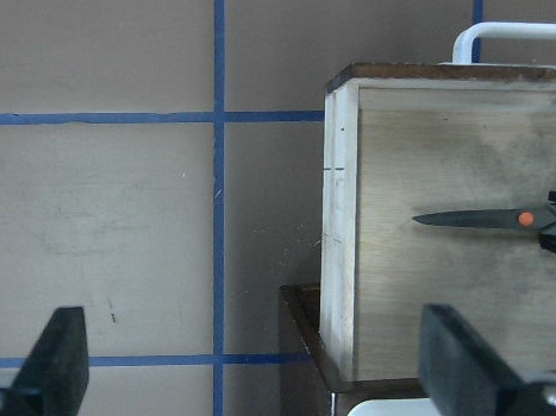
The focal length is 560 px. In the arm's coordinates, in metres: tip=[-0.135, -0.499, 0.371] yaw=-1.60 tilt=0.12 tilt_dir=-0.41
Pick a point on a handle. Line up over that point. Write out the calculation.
Handle: pixel (506, 30)
Spot straight below the gripper: (216, 180)
Gap right in the picture ≈ 0.194 m
Gap up in the picture ≈ 0.116 m
Picture right, in the arm's axes = (cos(yaw), sin(yaw)) = (cos(-1.60), sin(-1.60)) = (-0.029, -1.000)
Picture up, in the arm's axes = (-sin(yaw), cos(yaw)) = (1.000, -0.029)
Move = gap right · picture right + gap up · picture up = 0.194 · (-0.029, -1.000) + 0.116 · (1.000, -0.029) = (0.110, -0.197) m
New position = tip + move = (-0.135, -0.499) + (0.110, -0.197) = (-0.025, -0.696) m
Length of the move = √(0.110² + (-0.197)²) = 0.226 m
Lined up before moving (within 0.02 m)? 0.226 ≥ 0.02, so no
